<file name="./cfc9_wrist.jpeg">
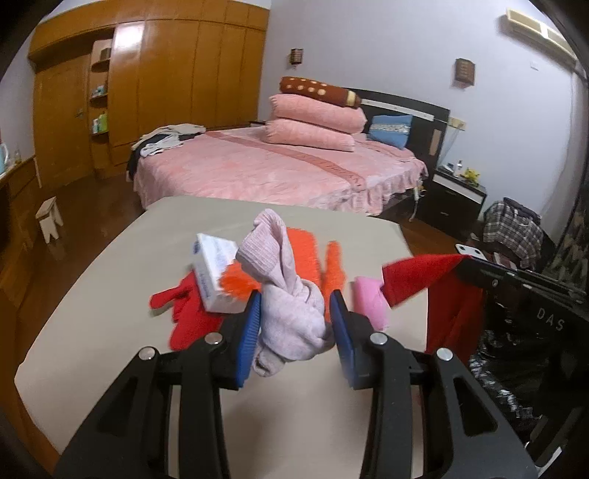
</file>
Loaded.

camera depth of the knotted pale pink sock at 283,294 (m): 0.109
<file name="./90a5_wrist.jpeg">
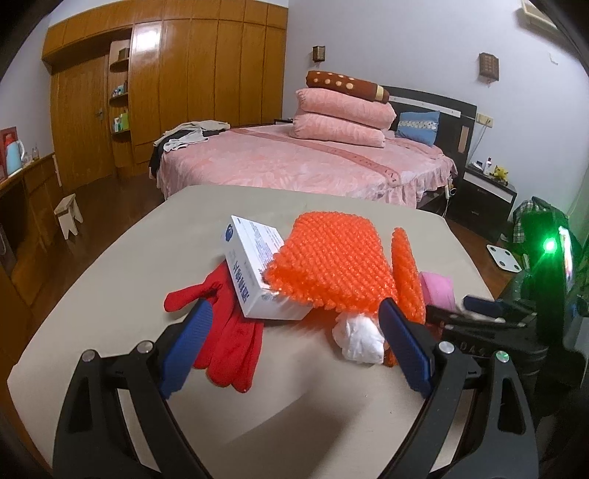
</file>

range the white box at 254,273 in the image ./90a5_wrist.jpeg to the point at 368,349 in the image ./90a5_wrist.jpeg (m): 0.099
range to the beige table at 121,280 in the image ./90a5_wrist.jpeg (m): 0.216
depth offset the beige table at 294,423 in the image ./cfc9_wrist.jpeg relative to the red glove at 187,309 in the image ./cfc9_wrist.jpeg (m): -0.071
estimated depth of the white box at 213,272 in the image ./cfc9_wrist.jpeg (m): 0.217
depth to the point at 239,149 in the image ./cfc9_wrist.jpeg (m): 1.169
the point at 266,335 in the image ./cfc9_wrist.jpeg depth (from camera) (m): 0.106
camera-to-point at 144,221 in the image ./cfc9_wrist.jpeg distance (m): 0.401
